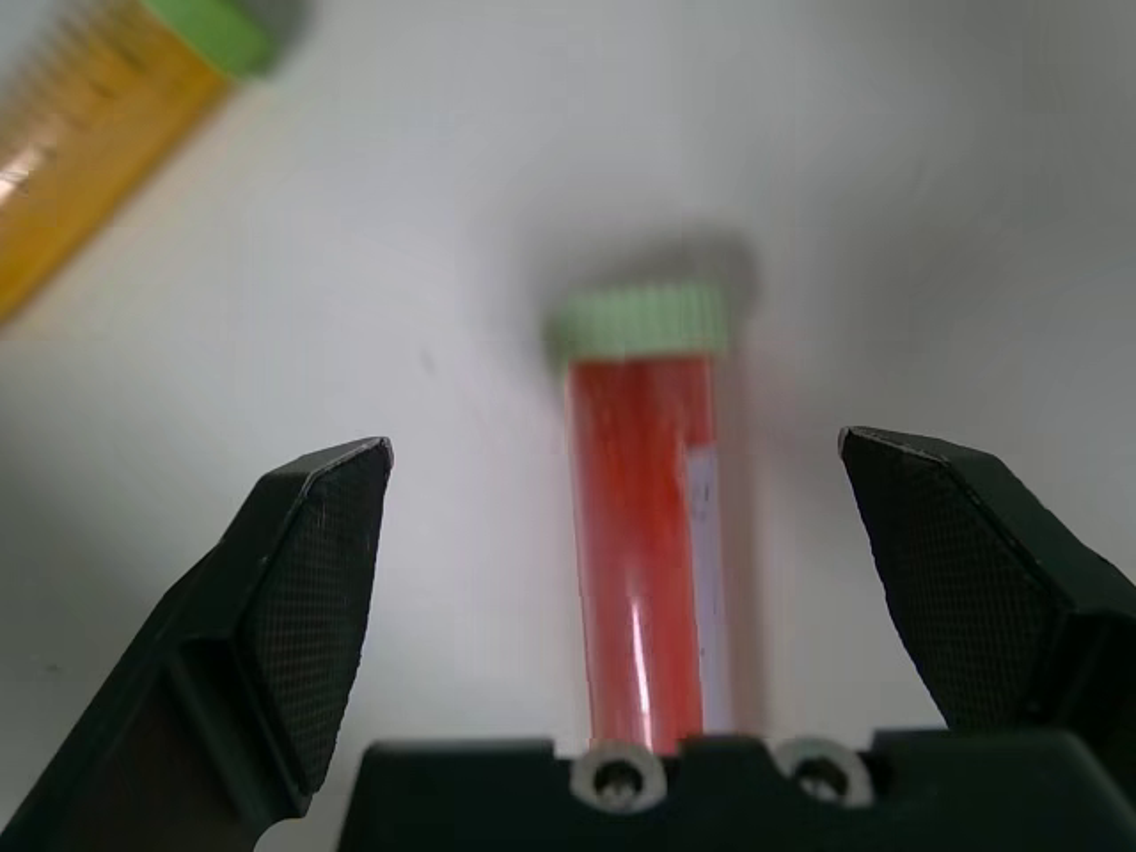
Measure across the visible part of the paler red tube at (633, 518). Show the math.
Real span ≈ 2.6 cm
Edges: (577, 519), (717, 517)
Span in pixels = √((717 − 577)² + (519 − 517)²) = 140 px
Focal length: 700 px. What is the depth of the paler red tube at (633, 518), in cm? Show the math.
Distance from the camera = focal length × real span / span in pixels = 700 × 2.6 / 140 = 13.0 cm
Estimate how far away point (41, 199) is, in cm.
14.4
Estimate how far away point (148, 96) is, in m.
0.139
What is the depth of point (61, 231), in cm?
14.8
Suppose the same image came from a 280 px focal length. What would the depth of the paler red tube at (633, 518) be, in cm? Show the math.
Distance from the camera = focal length × real span / span in pixels = 280 × 2.6 / 140 = 5.2 cm
